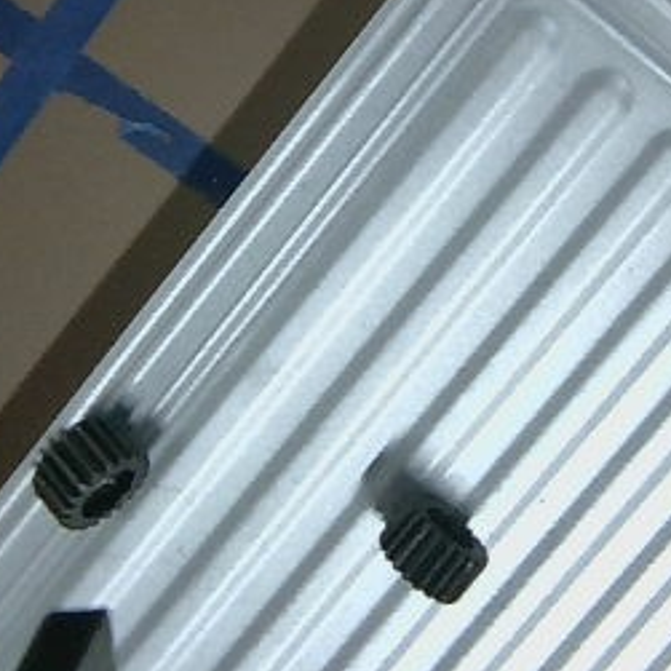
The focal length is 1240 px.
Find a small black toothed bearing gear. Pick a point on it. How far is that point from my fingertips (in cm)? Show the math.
Where the fingertips would meet: at (484, 629), depth ≈ 16.0 cm
Small black toothed bearing gear: at (94, 463), depth ≈ 24.6 cm
Ahead = object depth − fingertip depth = 24.6 − 16.0 = 8.6 cm
Right of the fingertips ≈ -7.1 cm
Down from the fingertips ≈ -0.2 cm
Total distance = √(ahead² + right² + down²) = √(8.6² + (-7.1)² + (-0.2)²) = 11.2 cm
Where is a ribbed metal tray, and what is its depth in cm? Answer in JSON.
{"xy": [581, 260], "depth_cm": 26.4}
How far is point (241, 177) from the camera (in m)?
0.257
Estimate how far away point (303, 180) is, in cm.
25.5
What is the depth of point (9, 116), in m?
0.250
